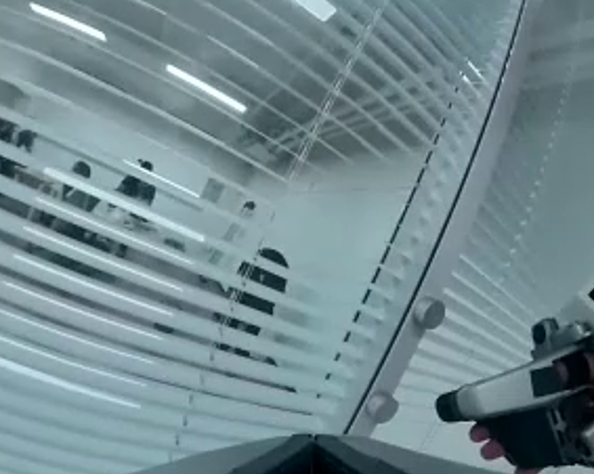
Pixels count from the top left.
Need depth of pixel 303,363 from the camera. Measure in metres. 0.269 metres
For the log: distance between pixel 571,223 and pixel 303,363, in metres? 0.546 metres
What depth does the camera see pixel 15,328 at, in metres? 0.173 metres
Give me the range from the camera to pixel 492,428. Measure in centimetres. 20.3 centimetres
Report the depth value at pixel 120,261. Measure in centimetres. 20.1 centimetres
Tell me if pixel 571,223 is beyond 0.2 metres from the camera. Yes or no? yes
